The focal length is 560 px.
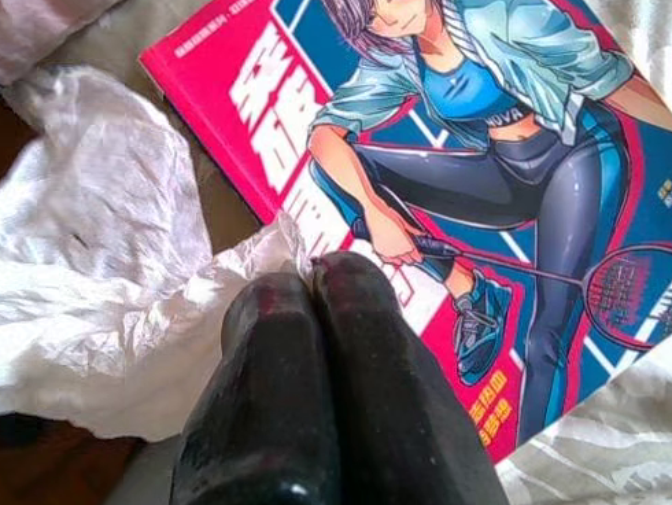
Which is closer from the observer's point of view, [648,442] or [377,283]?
[377,283]

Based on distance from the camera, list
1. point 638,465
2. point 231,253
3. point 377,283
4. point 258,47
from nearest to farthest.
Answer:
point 377,283 → point 231,253 → point 258,47 → point 638,465

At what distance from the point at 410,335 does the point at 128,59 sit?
18.5 cm

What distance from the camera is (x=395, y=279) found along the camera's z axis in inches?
8.37

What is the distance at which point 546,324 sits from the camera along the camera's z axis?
0.218 m

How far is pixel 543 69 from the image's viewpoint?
0.209m

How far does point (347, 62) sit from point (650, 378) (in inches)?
7.07

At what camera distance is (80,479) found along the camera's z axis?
0.774m

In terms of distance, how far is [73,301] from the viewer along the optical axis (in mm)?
132

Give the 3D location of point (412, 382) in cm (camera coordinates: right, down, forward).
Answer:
(0.8, 1.4, 6.2)

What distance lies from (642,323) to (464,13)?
0.136 metres

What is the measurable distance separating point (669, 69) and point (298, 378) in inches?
9.07

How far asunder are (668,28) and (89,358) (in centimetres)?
24.2

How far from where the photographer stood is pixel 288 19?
0.201 metres

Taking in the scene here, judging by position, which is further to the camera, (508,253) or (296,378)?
(508,253)

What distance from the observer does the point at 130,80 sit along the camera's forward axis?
0.210 m

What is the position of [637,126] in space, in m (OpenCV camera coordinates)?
(0.111, -0.047, 0.211)

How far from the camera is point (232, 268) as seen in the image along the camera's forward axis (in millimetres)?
113

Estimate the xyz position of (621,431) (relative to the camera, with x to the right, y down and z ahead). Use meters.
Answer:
(0.119, 0.075, 0.237)

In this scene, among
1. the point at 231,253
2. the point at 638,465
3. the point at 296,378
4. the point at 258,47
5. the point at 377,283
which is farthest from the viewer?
the point at 638,465

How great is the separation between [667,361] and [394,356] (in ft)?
0.721

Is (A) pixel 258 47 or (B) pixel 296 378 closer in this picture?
(B) pixel 296 378

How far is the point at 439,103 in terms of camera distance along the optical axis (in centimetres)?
20.8
